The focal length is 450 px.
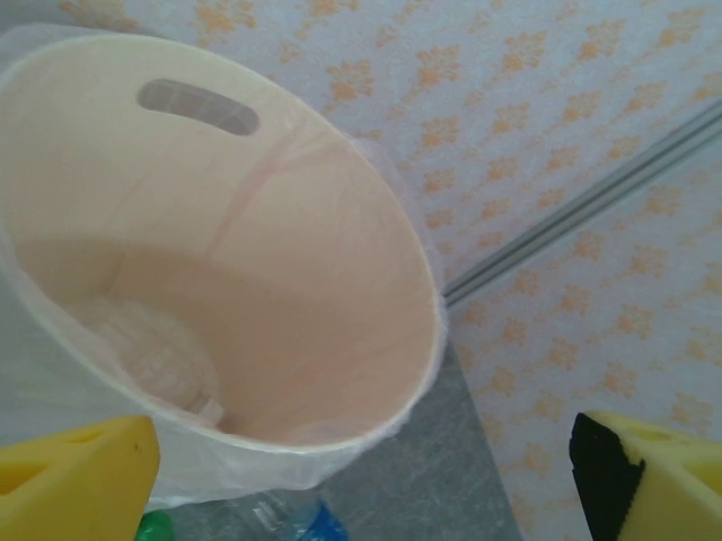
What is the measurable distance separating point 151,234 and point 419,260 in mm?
251

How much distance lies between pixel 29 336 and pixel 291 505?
0.41 m

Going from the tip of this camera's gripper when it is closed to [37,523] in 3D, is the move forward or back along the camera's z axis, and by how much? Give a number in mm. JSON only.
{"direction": "back", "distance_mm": 30}

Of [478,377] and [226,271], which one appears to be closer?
[226,271]

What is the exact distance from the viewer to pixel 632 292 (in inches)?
26.85

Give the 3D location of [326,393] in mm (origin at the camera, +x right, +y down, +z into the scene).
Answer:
(-22, 95, 343)

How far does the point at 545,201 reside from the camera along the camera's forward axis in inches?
28.82

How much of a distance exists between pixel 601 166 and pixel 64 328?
74.0 centimetres

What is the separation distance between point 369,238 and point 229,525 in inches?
12.26

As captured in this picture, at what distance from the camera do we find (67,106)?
0.25 meters

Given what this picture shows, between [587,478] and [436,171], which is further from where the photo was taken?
[436,171]

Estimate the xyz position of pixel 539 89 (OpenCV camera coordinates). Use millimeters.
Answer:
(219, -217, 524)

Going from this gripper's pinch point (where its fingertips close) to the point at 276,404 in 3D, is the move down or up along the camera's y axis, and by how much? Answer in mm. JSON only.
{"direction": "down", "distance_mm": 86}

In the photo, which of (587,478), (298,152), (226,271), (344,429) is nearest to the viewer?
(587,478)

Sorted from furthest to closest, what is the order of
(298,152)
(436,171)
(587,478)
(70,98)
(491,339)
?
1. (491,339)
2. (436,171)
3. (298,152)
4. (70,98)
5. (587,478)

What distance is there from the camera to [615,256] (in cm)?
70.8

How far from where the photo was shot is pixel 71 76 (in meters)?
0.23

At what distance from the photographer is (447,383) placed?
76.4 centimetres

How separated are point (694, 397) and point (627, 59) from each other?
0.46 meters

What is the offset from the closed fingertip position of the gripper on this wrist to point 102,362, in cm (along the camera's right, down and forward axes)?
(-8.7, -0.4, 5.6)

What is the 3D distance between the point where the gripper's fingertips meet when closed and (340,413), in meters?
0.22

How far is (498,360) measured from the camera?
0.84 metres

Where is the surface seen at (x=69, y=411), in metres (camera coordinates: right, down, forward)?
(-0.096, 0.047, 0.147)

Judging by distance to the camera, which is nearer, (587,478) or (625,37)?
(587,478)

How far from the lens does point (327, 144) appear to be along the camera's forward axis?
35.2 cm

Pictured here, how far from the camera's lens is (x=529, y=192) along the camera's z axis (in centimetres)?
70.0
